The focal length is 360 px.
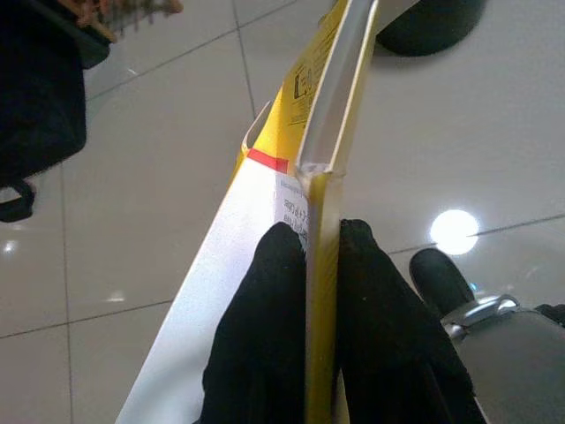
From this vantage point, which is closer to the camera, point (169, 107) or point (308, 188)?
point (308, 188)

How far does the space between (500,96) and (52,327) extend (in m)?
1.067

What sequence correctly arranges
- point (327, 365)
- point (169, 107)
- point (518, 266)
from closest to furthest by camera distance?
point (327, 365) < point (518, 266) < point (169, 107)

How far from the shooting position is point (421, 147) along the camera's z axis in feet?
2.029

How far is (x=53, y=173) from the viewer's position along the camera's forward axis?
0.932 meters

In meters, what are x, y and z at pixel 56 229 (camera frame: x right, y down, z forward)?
(-0.579, 0.047, 0.894)

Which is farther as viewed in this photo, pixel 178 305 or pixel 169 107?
pixel 169 107

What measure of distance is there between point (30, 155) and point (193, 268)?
0.970 m

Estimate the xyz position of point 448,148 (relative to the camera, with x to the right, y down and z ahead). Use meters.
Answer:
(0.278, -0.106, 0.605)

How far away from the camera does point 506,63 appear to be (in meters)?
0.600

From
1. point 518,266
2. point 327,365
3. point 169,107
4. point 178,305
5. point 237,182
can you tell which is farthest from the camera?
point 169,107

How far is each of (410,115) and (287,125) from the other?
0.554 m

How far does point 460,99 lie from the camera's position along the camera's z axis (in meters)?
0.612

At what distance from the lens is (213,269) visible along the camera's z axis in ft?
0.392

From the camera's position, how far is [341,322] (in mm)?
68

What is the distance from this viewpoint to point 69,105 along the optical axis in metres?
0.862

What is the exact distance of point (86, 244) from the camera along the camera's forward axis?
0.849 metres

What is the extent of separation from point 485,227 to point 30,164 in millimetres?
1037

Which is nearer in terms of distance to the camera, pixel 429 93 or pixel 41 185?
pixel 429 93

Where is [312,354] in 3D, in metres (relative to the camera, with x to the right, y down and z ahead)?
(0.005, 0.026, 0.065)

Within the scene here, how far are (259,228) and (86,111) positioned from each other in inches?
38.69

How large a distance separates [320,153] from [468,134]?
2.028ft

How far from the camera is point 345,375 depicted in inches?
2.44
